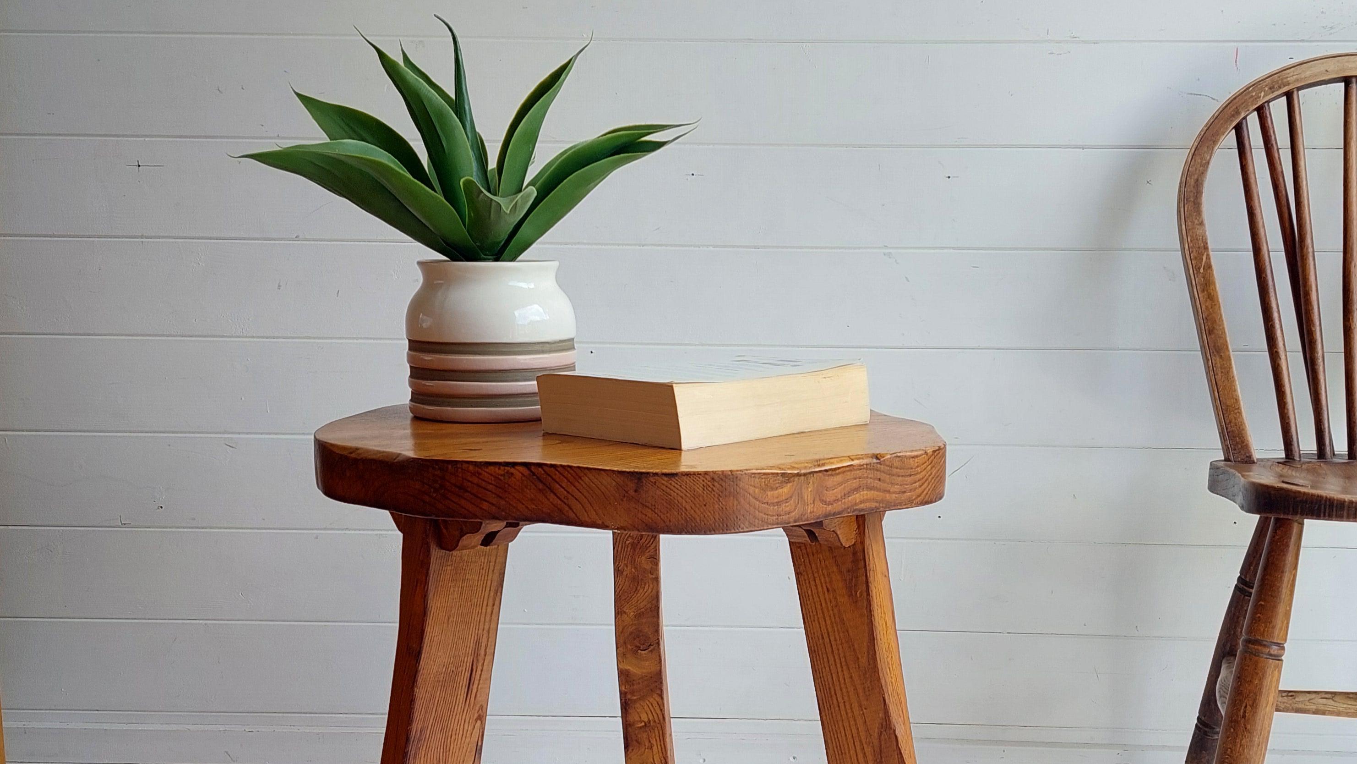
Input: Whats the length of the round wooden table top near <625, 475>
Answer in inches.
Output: 15.0 in
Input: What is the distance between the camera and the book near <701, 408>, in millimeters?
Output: 1345 mm
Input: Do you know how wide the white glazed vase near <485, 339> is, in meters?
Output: 0.116 m
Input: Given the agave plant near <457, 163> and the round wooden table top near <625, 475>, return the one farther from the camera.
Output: the agave plant
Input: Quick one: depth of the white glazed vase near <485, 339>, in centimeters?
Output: 145.1 cm
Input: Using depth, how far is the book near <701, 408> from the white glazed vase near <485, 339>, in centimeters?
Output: 19.2 cm
